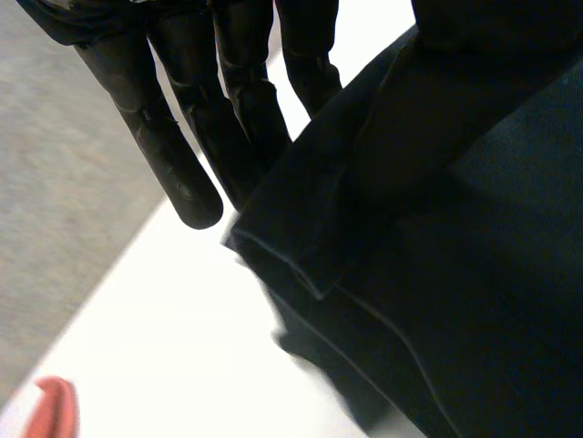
Operator: Can you tell how far the orange cloth near (50, 411) is from the camera?
(1) 39.5 cm
(2) 19.8 cm
Robot: 1
Operator: Determine whether the point at (81, 236) is positioned at a distance of less than 40 cm from the camera.
(1) No
(2) Yes
Robot: 1
Operator: Give me the range from the camera to the point at (57, 296).
(1) 59.3 cm
(2) 107.7 cm
Robot: 1
Operator: Which is at a greater distance from the camera, the point at (42, 220) or the point at (137, 357)?
(1) the point at (137, 357)
(2) the point at (42, 220)
Robot: 2
Operator: the point at (91, 422) further from lens than the point at (56, 231)
(1) Yes
(2) No
Robot: 2
Operator: how far between the orange cloth near (50, 411) and the point at (57, 296)
(1) 41.9 cm
(2) 24.9 cm
(3) 70.4 cm
Robot: 2
